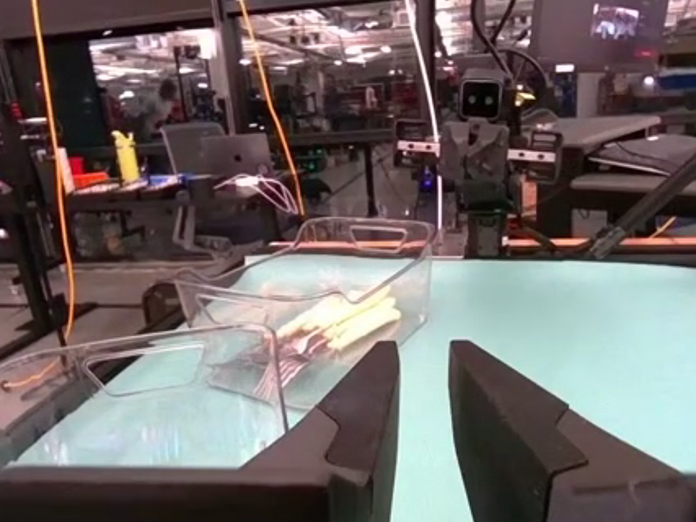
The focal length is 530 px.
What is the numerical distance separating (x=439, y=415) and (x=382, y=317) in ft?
0.610

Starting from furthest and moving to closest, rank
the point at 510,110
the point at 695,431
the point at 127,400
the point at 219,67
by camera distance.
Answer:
the point at 219,67, the point at 510,110, the point at 127,400, the point at 695,431

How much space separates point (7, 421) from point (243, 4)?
312.3 cm

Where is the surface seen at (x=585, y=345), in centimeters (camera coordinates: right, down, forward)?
(23.3, 8.2, 50.3)

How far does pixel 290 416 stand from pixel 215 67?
3.273 meters

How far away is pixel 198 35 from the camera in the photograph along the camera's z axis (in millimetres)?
3283

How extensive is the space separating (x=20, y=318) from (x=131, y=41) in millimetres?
1777

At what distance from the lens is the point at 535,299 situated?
0.618 meters

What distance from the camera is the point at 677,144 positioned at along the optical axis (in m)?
1.144

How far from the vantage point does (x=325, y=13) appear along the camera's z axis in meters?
3.410

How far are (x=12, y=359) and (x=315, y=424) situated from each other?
3.075 meters

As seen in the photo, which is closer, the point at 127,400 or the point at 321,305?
the point at 127,400

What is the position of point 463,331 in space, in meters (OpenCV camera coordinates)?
(0.123, 0.075, 0.553)

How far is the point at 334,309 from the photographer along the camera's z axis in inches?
23.53

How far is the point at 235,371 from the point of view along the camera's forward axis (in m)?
0.506

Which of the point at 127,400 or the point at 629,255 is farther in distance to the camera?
the point at 629,255

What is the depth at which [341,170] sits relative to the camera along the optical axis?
370.7cm

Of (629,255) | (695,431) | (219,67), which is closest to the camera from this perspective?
(695,431)

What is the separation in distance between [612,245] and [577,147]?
40.7 cm

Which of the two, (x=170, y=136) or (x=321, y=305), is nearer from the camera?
(x=321, y=305)

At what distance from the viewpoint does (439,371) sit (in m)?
0.479

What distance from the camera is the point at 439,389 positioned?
1.482 ft

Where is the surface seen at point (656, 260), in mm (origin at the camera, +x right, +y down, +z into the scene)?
(421, -1, 698)
